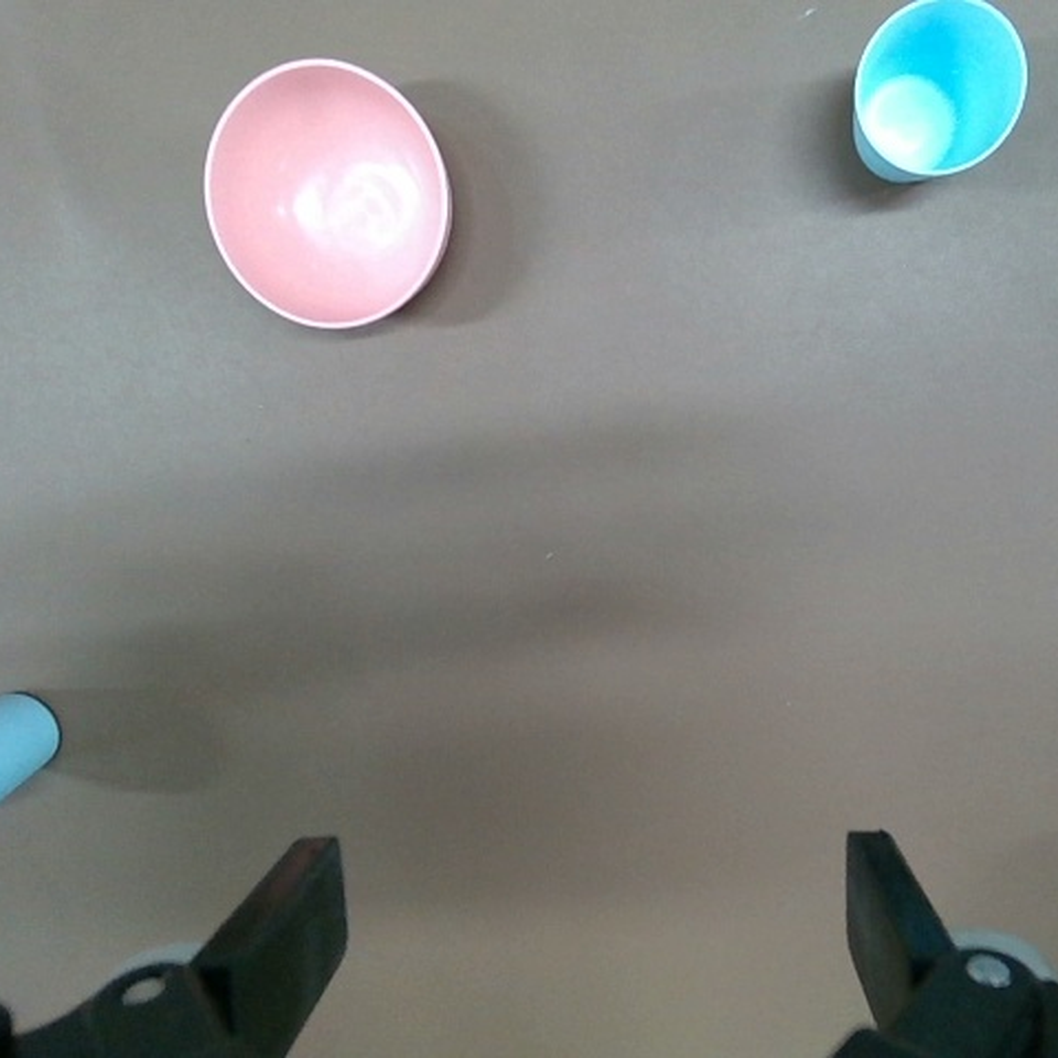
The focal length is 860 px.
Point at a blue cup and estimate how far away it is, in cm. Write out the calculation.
Pixel: (942, 76)
Opposite edges: (856, 91), (1026, 91)
Size in the image = 1026 - 856 = 170 px
Actual size ≈ 8.5 cm
Distance = focal length × actual size / size in the image = 860 × 8.5 / 170 = 43.0 cm
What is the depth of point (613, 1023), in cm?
61.1
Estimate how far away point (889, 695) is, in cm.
53.5
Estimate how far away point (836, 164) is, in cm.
47.0
